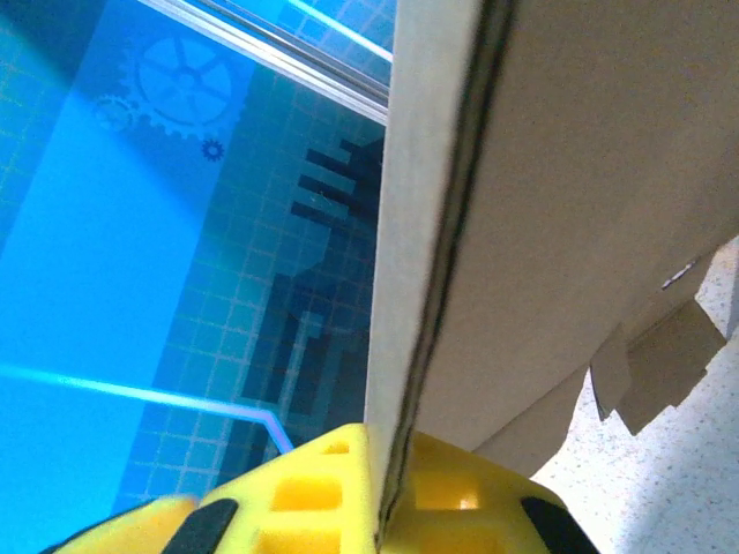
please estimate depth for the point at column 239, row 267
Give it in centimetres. 60.9 centimetres
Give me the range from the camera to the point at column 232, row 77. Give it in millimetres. 623 millimetres
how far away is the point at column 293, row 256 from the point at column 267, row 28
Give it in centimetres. 31.7 centimetres
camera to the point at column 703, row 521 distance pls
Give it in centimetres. 35.8 centimetres
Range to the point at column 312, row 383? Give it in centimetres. 64.3 centimetres
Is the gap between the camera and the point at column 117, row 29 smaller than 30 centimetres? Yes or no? no
